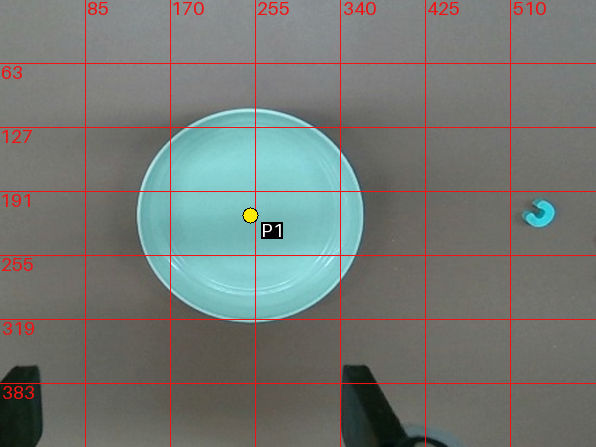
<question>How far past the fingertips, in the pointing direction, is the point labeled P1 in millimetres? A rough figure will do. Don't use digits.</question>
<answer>Three hundred five millimetres.</answer>
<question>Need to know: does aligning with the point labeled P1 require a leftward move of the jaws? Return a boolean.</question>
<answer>False</answer>
